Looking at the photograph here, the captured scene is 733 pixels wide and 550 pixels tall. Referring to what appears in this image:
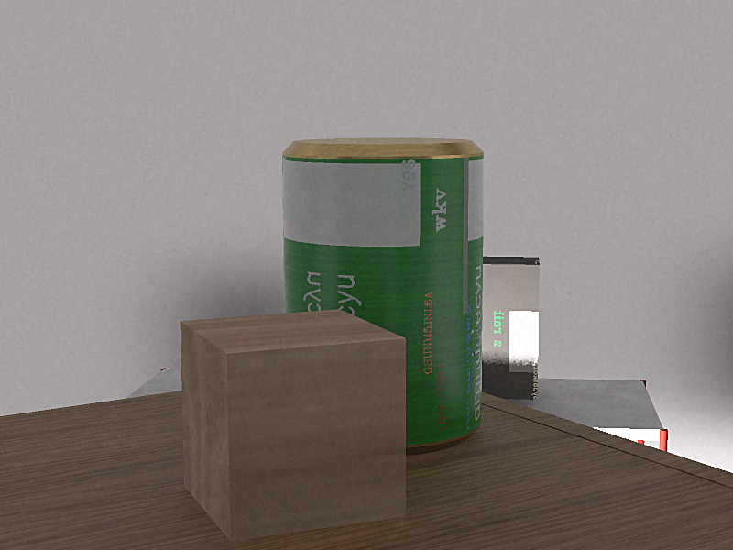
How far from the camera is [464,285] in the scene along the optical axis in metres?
0.431

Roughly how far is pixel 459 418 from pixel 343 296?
6.2 centimetres

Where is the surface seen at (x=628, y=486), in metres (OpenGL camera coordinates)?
(0.085, -0.069, -0.396)

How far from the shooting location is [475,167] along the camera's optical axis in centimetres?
43.1

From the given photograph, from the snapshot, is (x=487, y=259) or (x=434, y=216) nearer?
(x=434, y=216)

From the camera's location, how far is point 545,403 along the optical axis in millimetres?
1445

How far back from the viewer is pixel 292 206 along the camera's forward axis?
17.04 inches

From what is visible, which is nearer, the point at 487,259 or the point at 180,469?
the point at 180,469

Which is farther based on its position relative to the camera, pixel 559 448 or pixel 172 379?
pixel 172 379

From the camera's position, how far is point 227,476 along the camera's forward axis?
1.138 ft

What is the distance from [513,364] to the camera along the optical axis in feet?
4.794

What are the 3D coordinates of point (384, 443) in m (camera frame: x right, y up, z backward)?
(0.005, -0.050, -0.362)

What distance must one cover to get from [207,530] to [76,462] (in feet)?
0.286

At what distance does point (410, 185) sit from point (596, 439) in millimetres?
121

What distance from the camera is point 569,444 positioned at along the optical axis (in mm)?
445

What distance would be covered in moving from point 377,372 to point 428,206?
0.080 metres

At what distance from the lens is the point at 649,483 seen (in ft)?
1.309
